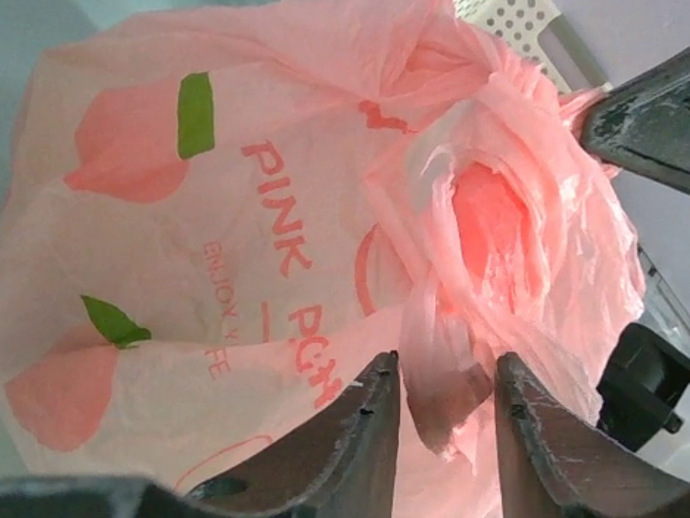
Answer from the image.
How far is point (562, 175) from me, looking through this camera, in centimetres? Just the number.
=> 15.4
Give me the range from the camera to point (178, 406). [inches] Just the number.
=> 9.4
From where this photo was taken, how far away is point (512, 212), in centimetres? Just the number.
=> 15.5
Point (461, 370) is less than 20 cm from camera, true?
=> Yes
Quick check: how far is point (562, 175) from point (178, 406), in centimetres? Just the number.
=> 15.9
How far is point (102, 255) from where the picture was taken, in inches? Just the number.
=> 11.2
